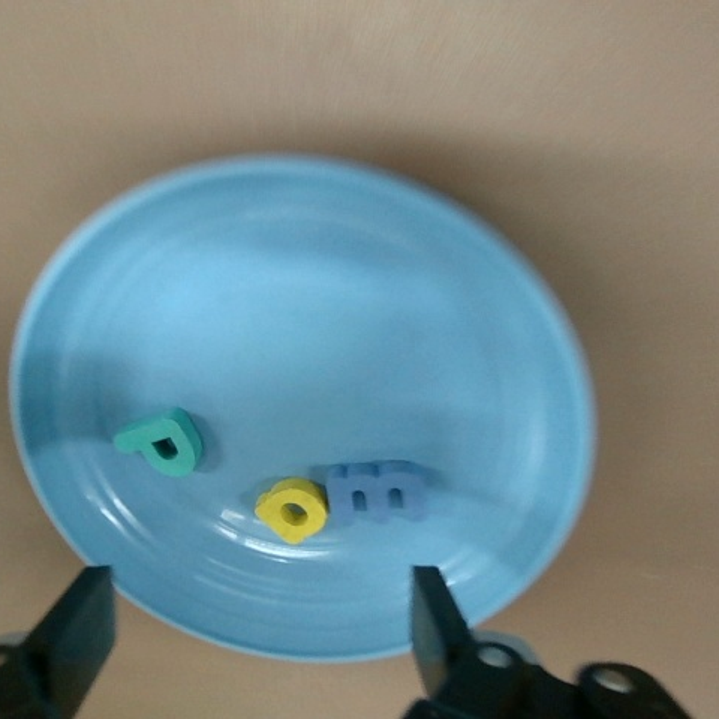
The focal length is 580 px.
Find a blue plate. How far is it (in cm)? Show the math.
Pixel: (333, 315)
Endpoints: (12, 408), (592, 408)
Size in pixels = 592 - 12 = 580 px
Actual size ≈ 19.1 cm
Distance = focal length · actual size / size in pixels = 580 · 19.1 / 580 = 19.1 cm
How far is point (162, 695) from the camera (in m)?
0.301
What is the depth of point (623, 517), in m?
0.221
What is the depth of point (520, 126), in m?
0.170
